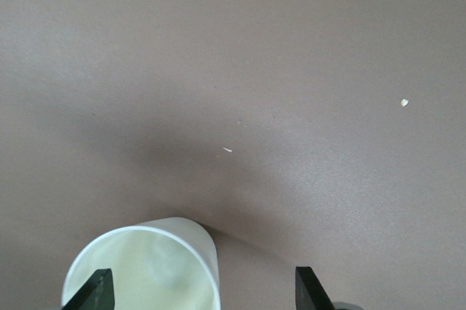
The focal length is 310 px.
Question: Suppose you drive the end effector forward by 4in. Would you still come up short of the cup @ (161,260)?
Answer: No

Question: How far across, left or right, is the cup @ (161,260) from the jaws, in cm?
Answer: Left 3.4cm

